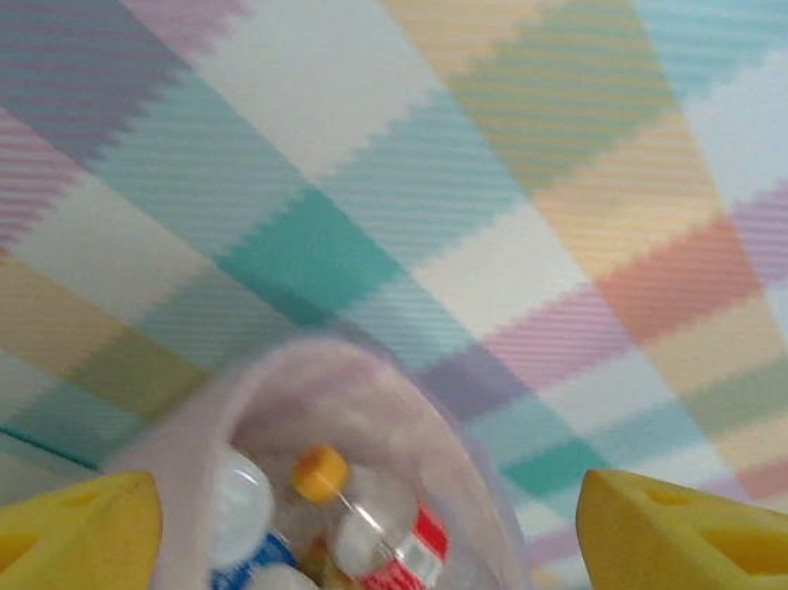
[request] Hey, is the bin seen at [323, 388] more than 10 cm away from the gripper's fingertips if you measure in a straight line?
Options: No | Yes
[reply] Yes
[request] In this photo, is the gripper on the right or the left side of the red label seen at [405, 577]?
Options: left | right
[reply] left
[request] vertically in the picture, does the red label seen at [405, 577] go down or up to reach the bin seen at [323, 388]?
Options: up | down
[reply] up
